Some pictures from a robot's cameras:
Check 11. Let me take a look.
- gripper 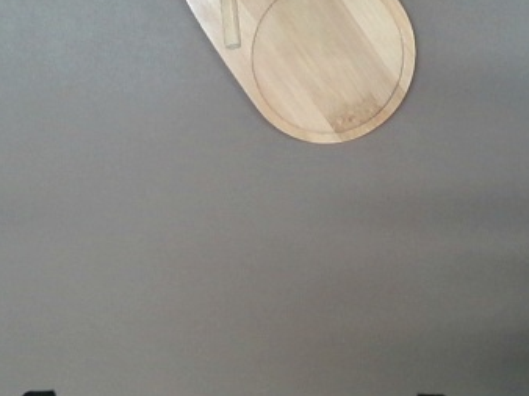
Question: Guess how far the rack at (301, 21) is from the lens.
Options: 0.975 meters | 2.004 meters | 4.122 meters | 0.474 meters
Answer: 0.474 meters

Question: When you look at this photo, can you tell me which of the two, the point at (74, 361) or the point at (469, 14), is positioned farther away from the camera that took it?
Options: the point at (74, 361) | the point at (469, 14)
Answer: the point at (74, 361)

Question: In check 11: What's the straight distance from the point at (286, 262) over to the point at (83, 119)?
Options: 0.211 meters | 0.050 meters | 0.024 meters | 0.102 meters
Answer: 0.211 meters

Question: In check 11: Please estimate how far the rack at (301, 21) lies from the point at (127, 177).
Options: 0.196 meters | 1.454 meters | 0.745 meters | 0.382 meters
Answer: 0.196 meters

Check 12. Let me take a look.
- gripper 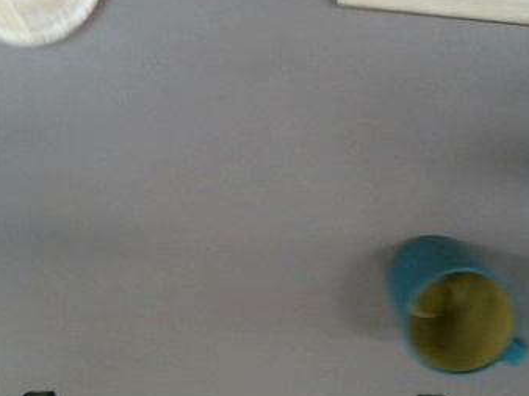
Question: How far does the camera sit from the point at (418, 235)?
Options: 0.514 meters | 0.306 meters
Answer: 0.514 meters

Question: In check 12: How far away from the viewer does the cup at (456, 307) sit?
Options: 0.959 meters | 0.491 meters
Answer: 0.491 meters

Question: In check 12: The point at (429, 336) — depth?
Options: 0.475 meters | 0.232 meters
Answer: 0.475 meters

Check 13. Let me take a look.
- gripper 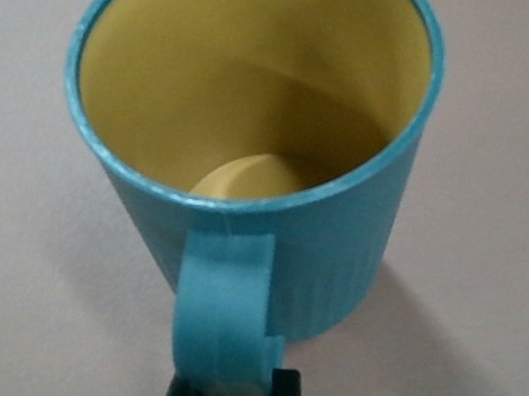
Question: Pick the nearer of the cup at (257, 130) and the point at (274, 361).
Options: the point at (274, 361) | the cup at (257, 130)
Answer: the point at (274, 361)

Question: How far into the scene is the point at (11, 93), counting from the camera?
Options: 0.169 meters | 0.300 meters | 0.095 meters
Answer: 0.300 meters

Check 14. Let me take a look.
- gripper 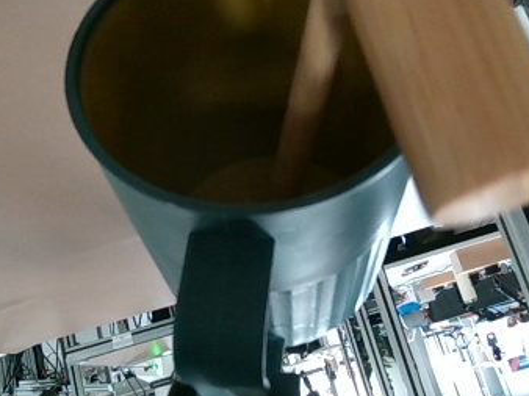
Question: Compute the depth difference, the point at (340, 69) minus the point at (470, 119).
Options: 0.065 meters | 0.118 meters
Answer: 0.065 meters

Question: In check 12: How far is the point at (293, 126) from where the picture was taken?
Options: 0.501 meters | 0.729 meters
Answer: 0.501 meters

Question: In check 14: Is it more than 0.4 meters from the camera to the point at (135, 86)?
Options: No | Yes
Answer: No

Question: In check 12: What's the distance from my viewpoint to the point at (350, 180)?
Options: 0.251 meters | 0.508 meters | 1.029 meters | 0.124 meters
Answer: 0.508 meters

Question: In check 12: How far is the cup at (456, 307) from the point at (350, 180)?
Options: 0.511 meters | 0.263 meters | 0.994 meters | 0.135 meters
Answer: 0.135 meters

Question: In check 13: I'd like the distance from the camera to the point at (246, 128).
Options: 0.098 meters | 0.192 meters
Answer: 0.192 meters

